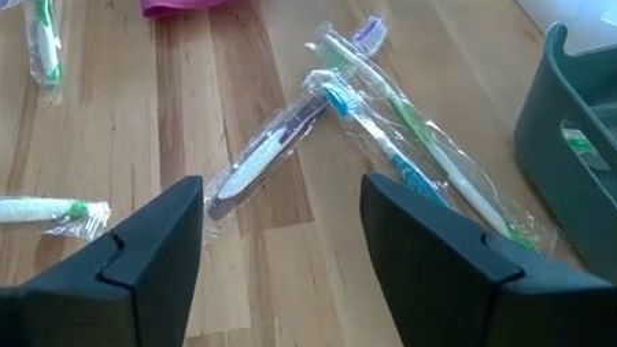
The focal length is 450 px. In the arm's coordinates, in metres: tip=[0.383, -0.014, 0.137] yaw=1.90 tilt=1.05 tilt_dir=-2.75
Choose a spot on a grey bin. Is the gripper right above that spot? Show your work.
Grey bin: pixel (605, 203)
Going straight down, the gripper lands at: (299, 331)
Error right in the image ≈ 0.140 m
Error up in the image ≈ 0.040 m
Image right, in the arm's axes = (cos(yaw), sin(yaw)) = (cos(1.90), sin(1.90)) = (-0.323, 0.946)
Image up, in the arm's axes = (-sin(yaw), cos(yaw)) = (-0.946, -0.323)
Move = error right × image right + error up × image up = 0.140 × (-0.323, 0.946) + 0.040 × (-0.946, -0.323) = (-0.083, 0.120) m
Target = tip + move = (0.383, -0.014) + (-0.083, 0.120) = (0.300, 0.106) m
Distance to move = √((-0.083)² + 0.120²) = 0.146 m
Lined up (within 0.02 m)? 0.146 ≥ 0.02, so no
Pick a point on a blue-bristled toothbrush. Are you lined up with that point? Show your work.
Blue-bristled toothbrush: pixel (343, 99)
Going straight down, the gripper lands at: (299, 331)
Error right in the image ≈ 0.037 m
Error up in the image ≈ 0.130 m
Image right, in the arm's axes = (cos(yaw), sin(yaw)) = (cos(1.90), sin(1.90)) = (-0.323, 0.946)
Image up, in the arm's axes = (-sin(yaw), cos(yaw)) = (-0.946, -0.323)
Move = error right × image right + error up × image up = 0.037 × (-0.323, 0.946) + 0.130 × (-0.946, -0.323) = (-0.135, -0.007) m
Target = tip + move = (0.383, -0.014) + (-0.135, -0.007) = (0.248, -0.021) m
Distance to move = √((-0.135)² + (-0.007)²) = 0.135 m
Lined up (within 0.02 m)? 0.135 ≥ 0.02, so no
